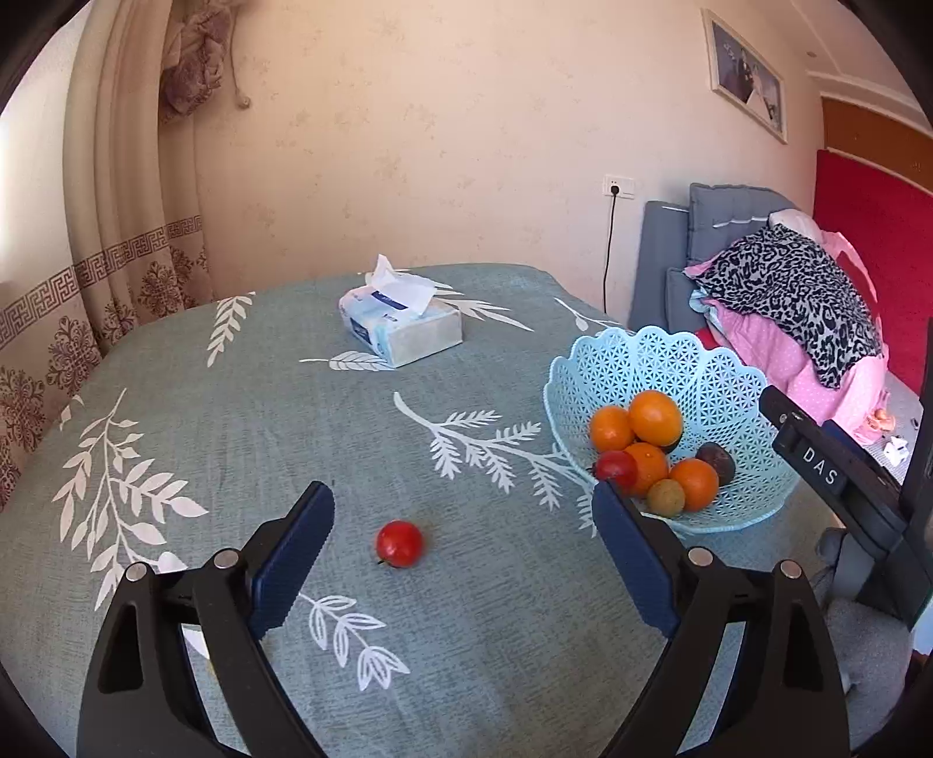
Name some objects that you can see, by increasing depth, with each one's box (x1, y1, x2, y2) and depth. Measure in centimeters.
1. red cherry tomato: [376, 521, 423, 568], 18.5 cm
2. brown kiwi fruit: [646, 479, 685, 518], 19.0 cm
3. orange fruit: [669, 458, 719, 511], 19.5 cm
4. red cherry tomato: [592, 451, 638, 490], 20.6 cm
5. orange fruit: [625, 442, 668, 498], 21.5 cm
6. dark purple fruit: [695, 442, 736, 486], 21.9 cm
7. orange fruit: [629, 390, 683, 448], 22.5 cm
8. orange fruit: [590, 405, 634, 453], 24.9 cm
9. light blue plastic basket: [543, 327, 798, 534], 27.6 cm
10. tissue pack: [339, 285, 462, 368], 34.9 cm
11. gray cushion: [688, 184, 795, 264], 114.1 cm
12. white wall socket: [603, 175, 636, 199], 123.6 cm
13. gray cushion: [628, 201, 689, 331], 130.0 cm
14. gray cushion: [665, 268, 706, 333], 130.6 cm

